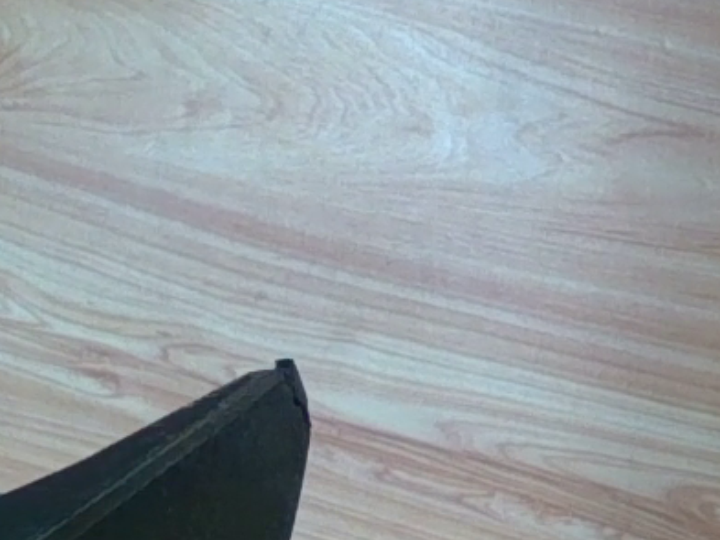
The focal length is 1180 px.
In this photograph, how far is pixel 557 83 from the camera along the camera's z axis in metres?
0.34

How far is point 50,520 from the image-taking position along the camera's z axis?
0.338ft

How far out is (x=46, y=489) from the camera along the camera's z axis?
112 millimetres

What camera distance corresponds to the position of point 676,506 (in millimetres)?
353

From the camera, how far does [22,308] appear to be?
0.44m

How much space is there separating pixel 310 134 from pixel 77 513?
0.28m

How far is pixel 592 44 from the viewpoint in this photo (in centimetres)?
32.8

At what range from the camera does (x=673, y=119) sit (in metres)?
0.32

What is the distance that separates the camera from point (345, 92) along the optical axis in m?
0.37

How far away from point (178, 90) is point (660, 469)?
191 mm

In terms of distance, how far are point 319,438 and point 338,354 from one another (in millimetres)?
31

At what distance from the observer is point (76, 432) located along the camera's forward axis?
0.45 m

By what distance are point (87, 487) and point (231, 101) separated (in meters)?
0.28

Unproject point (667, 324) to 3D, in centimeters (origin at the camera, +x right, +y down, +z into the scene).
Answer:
(9.0, 1.6, 34.0)

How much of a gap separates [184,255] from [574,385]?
136 millimetres

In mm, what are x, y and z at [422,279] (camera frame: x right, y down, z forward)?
(21, 3, 372)

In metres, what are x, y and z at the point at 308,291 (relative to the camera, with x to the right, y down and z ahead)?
(-0.014, 0.007, 0.391)
